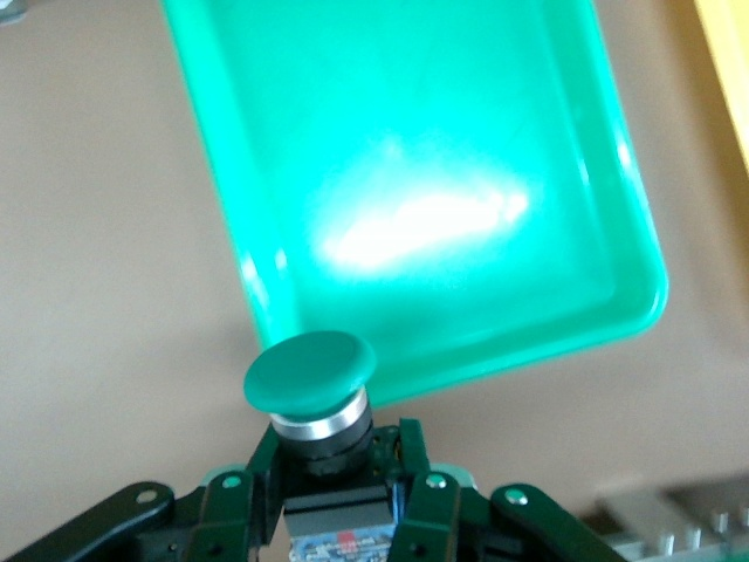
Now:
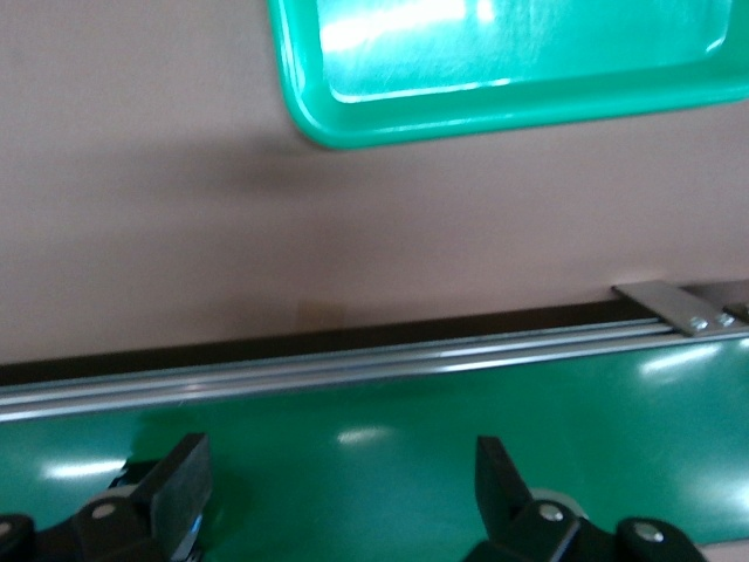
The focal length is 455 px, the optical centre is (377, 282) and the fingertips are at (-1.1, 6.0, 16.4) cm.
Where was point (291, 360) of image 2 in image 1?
out of view
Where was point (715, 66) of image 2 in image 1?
[612, 309]
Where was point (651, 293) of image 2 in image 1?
[629, 503]
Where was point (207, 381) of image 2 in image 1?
out of view
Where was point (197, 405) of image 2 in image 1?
out of view
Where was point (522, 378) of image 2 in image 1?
out of view
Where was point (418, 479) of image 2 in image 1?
out of view
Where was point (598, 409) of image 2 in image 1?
out of view
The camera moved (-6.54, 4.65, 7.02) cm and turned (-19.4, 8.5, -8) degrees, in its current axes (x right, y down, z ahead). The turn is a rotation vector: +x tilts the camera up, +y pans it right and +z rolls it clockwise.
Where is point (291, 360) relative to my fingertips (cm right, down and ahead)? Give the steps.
Same point in image 1: out of view, so can't triangulate
Estimated depth ≈ 23.9 cm
Right of the camera = (x − centre x) × depth ÷ focal length = (291 − 377) × 23.9 ÷ 455 = -4.5 cm
Down from the camera = (y − centre y) × depth ÷ focal length = (360 − 282) × 23.9 ÷ 455 = 4.1 cm
From the fingertips = (right, down, depth) − fingertips = (-4.5, 4.1, 23.9) − (-1.1, 6.0, 16.4) = (-3.4, -1.9, 7.5) cm
Between the fingers? no
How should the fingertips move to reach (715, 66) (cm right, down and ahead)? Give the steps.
Same point in image 1: (612, 309)
Lens distortion: small
Corrected for the turn = (612, 309) rotated by (19.4, -8.5, 8) degrees = (541, 182)
Shift in x = 541 − 715 = -174 px
Pixels from centre = 541 − 377 = 164 px
Depth = (focal length × move right − pixels from centre × move ahead) ÷ shift = (455 × (-6.54) − 164 × 7.02) ÷ (-174) = (-2975.7 − 1151.28) ÷ (-174) = -4126.98 ÷ (-174) = 23.7 cm
Right of the camera ≈ 17.8 cm
Down from the camera ≈ -11.4 cm
From the fingertips = (right, down, depth) − fingertips = (17.8, -11.4, 23.7) − (-1.1, 6.0, 16.4) = (18.9, -17.4, 7.3) cm
Between the fingers? no
